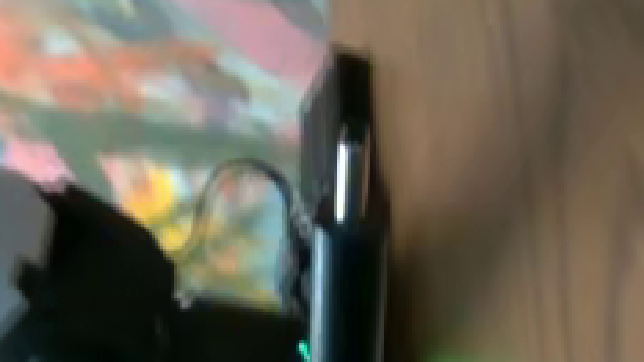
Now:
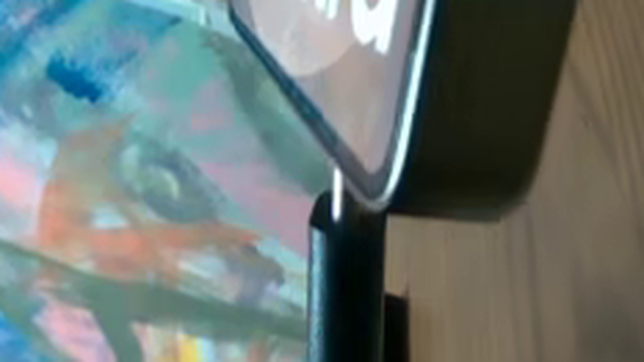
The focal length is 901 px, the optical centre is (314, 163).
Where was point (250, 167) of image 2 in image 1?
out of view
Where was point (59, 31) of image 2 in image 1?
out of view
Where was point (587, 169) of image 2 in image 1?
out of view
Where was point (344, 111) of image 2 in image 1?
moved
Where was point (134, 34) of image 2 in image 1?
out of view
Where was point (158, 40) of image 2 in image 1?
out of view
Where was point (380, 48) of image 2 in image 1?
out of view
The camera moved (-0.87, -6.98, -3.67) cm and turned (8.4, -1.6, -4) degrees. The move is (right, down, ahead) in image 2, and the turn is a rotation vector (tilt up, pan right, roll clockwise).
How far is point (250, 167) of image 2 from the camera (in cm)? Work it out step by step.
Match in image 1: out of view, so can't triangulate
Depth ≈ 99.7 cm
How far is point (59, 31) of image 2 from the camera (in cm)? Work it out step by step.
Match in image 1: out of view, so can't triangulate
Depth ≈ 90.0 cm
